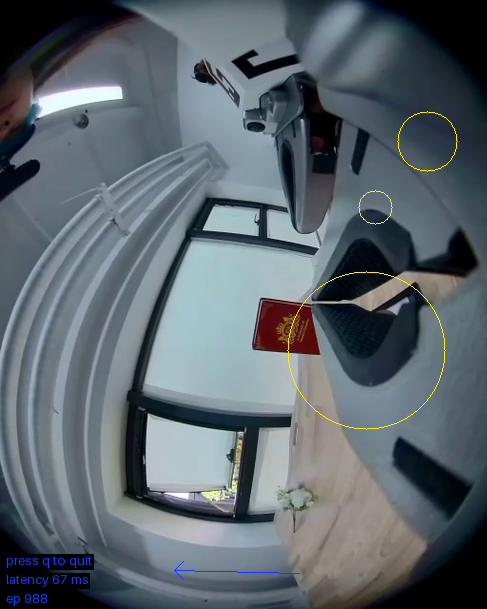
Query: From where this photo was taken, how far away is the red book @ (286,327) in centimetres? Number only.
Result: 43.3
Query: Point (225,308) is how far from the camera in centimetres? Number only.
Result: 122.3
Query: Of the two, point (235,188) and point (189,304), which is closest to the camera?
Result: point (189,304)
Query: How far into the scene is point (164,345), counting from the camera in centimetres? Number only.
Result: 104.2
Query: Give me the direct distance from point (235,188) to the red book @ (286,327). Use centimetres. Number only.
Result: 225.6
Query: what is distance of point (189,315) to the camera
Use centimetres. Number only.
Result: 117.3
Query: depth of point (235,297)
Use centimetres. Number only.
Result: 127.8
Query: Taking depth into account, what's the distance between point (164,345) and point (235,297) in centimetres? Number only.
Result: 73.1
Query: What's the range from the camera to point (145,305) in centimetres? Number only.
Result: 96.7
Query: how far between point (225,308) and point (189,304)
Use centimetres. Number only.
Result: 32.3
